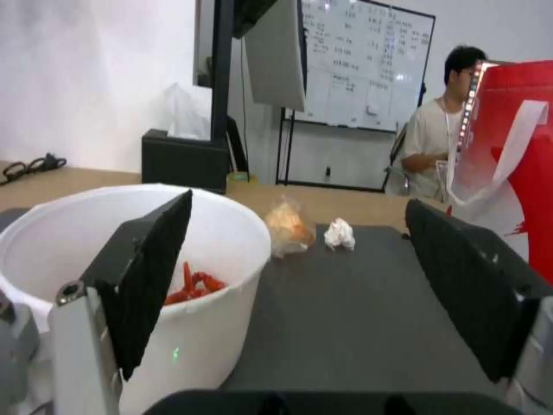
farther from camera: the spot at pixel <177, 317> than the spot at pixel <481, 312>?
yes
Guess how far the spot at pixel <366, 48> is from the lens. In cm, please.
roughly 292.5 cm
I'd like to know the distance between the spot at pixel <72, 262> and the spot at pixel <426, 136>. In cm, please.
roughly 218.0 cm
